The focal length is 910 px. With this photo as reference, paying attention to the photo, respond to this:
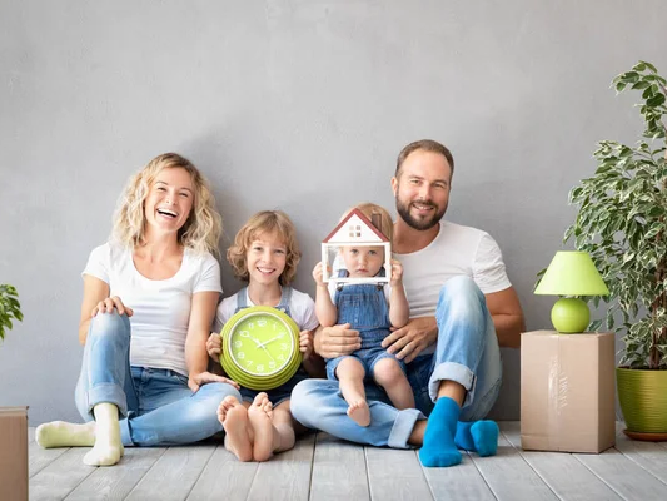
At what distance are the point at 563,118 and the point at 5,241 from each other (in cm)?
211

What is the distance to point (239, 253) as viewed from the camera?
3260 millimetres

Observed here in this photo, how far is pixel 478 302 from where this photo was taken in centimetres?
280

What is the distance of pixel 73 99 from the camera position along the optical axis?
11.1ft

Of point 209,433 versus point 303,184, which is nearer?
point 209,433

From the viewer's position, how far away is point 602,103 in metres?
3.39

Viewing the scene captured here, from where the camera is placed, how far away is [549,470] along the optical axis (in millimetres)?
2475

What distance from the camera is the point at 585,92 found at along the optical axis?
133 inches

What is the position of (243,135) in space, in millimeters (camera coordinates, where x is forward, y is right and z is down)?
(3383, -334, -425)

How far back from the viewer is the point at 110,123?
3.38 meters

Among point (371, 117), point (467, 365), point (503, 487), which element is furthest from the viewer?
point (371, 117)

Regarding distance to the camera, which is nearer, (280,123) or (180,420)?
(180,420)

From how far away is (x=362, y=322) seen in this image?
118 inches

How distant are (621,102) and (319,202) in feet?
3.86

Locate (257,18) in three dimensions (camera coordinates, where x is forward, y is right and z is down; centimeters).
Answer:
(337, -28, -86)

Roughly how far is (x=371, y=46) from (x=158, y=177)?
91 centimetres

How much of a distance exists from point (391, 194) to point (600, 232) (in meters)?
0.77

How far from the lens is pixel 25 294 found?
11.0 ft

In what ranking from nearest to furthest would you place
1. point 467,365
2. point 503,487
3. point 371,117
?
point 503,487
point 467,365
point 371,117

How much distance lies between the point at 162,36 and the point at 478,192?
1.31 meters

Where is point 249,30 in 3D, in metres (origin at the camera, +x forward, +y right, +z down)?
(3.37, -0.31, -0.81)

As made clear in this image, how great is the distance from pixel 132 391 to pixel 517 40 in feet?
6.10

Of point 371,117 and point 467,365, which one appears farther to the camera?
point 371,117
